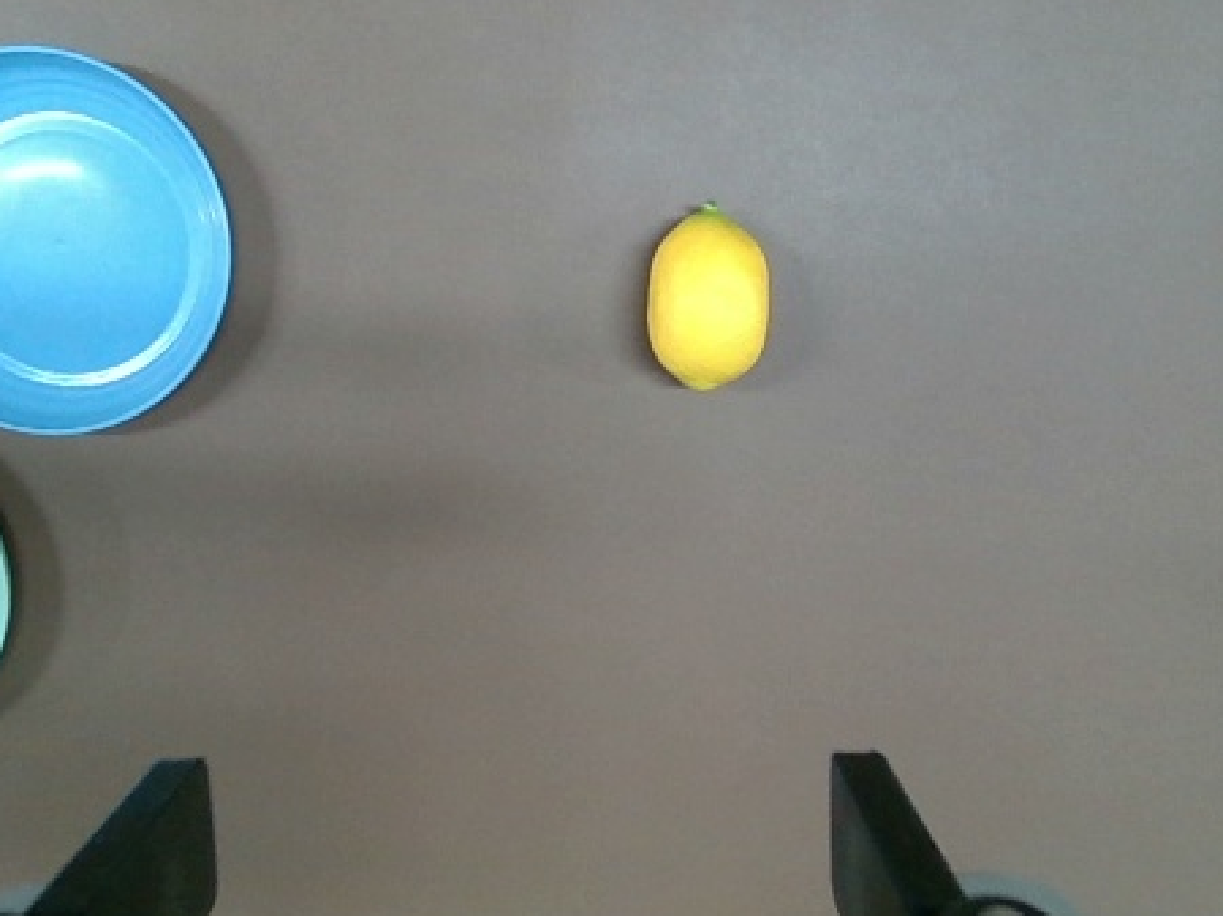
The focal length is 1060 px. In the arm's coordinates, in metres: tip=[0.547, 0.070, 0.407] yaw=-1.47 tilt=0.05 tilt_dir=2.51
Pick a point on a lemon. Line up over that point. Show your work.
Lemon: at (710, 267)
Going straight down, the gripper lands at: (589, 384)
Gap right in the image ≈ 0.060 m
Gap up in the image ≈ 0.064 m
Image right, in the arm's axes = (cos(yaw), sin(yaw)) = (cos(-1.47), sin(-1.47)) = (0.101, -0.995)
Image up, in the arm's axes = (-sin(yaw), cos(yaw)) = (0.995, 0.101)
Move = gap right × image right + gap up × image up = 0.060 × (0.101, -0.995) + 0.064 × (0.995, 0.101) = (0.070, -0.053) m
Target = tip + move = (0.547, 0.070) + (0.070, -0.053) = (0.617, 0.017) m
Length of the move = √(0.070² + (-0.053)²) = 0.088 m
Already lined up (within 0.02 m)? 0.088 ≥ 0.02, so no
